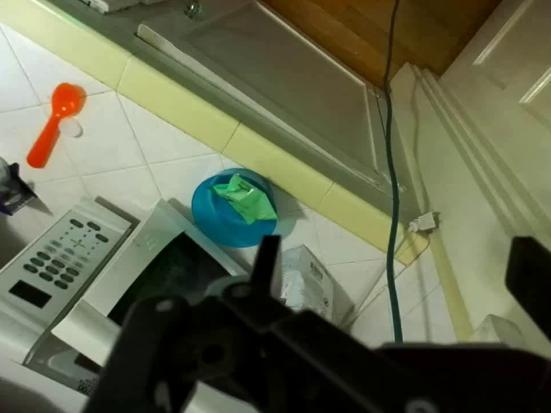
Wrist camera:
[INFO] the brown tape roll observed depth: not in view
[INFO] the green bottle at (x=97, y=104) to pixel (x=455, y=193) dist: not in this picture
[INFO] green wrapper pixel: (x=247, y=197)
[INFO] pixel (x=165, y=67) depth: 57.3 cm
